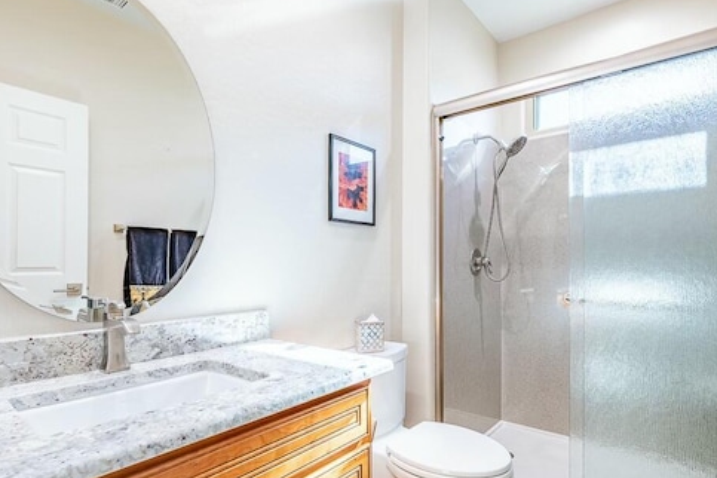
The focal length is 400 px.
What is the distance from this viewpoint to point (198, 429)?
0.69 meters

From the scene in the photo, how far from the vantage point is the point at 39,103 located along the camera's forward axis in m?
1.05

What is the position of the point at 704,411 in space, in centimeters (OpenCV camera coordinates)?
(127, 64, 134)

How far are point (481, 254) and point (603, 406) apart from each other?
42.7 inches

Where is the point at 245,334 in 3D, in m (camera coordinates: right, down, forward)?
(-0.36, 0.32, 1.36)

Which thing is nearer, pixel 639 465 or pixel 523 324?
pixel 639 465

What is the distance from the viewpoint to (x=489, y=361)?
2.48 metres

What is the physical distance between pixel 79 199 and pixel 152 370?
47 cm

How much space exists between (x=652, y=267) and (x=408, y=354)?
3.89 ft

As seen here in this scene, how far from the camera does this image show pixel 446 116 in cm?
210

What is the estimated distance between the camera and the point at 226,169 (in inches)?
55.0

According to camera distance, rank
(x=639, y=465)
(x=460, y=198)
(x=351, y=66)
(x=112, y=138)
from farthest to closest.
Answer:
(x=460, y=198)
(x=351, y=66)
(x=639, y=465)
(x=112, y=138)

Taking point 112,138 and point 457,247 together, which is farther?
point 457,247

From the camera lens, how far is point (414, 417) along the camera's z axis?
2072 millimetres

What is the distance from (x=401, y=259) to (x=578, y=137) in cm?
102

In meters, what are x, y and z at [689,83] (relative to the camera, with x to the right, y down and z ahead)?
(1.25, -0.58, 1.42)

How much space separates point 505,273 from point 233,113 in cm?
193

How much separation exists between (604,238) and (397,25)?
1510 mm

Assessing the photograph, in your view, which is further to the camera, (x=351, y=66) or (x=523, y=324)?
(x=523, y=324)

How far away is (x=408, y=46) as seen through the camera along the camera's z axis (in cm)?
220

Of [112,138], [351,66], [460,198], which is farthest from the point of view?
[460,198]

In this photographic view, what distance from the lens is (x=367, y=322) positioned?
176 centimetres

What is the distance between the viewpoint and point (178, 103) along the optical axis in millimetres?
1292
